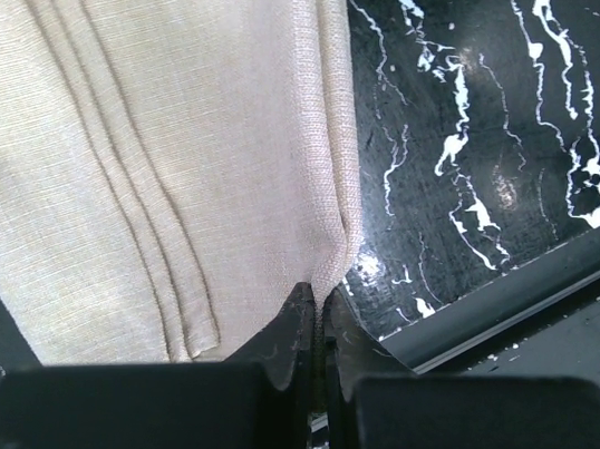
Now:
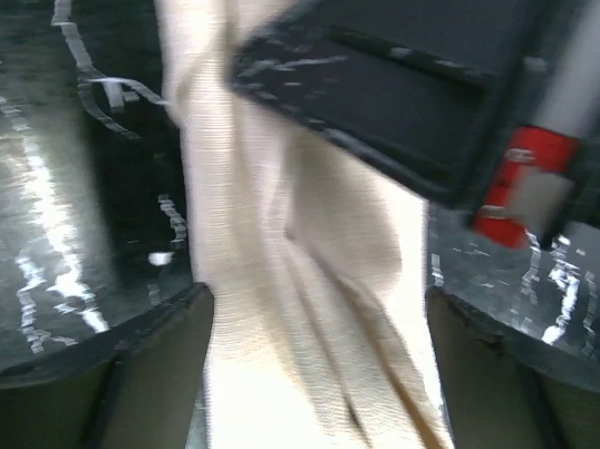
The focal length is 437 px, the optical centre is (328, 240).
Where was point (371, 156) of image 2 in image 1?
moved
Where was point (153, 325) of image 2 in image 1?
on the gripper
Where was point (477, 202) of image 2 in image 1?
moved
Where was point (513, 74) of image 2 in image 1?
moved
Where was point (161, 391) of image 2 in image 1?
on the gripper
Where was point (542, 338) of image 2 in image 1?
[441, 151]
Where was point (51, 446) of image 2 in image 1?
on the gripper
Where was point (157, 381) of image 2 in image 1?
on the gripper
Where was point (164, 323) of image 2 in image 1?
on the gripper
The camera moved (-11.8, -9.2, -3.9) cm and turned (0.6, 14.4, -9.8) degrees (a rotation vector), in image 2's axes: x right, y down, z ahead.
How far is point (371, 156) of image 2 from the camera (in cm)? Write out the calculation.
In image 1: it moved, so can't triangulate
Depth ≈ 9.8 cm
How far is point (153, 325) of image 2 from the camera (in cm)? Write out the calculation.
In image 1: it moves with the camera, so can't triangulate
Depth ≈ 10.1 cm
